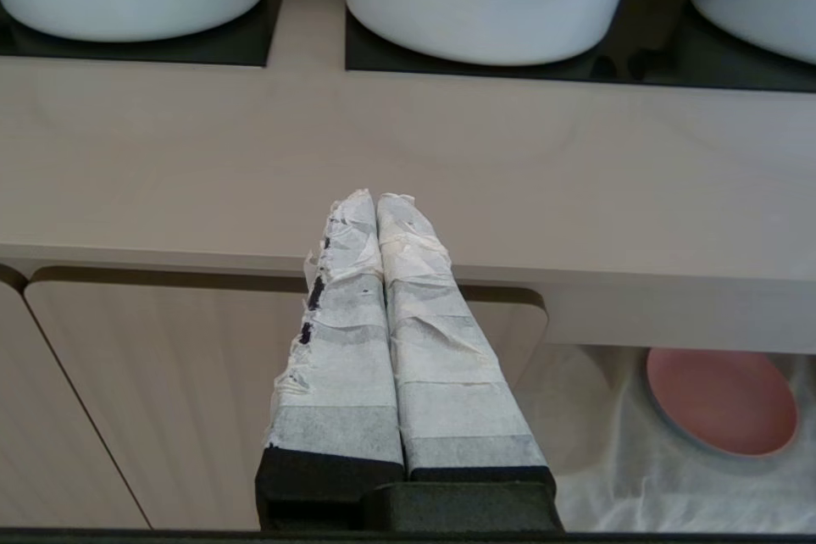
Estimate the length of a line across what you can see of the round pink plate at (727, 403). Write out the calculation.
True size ≈ 19.0 cm
Edges: (655, 400), (797, 406)
Size in the image = √((797 − 655)² + (406 − 400)²) = 142 px
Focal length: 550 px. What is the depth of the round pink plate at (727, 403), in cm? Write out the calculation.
Depth = focal length × true size ÷ size in the image = 550 × 19.0 ÷ 142 = 73.6 cm
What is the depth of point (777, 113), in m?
0.545
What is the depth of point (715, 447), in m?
0.727
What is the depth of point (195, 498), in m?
0.690
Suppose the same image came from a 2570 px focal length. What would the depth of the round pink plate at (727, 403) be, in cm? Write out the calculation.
Depth = focal length × true size ÷ size in the image = 2570 × 19.0 ÷ 142 = 343.9 cm
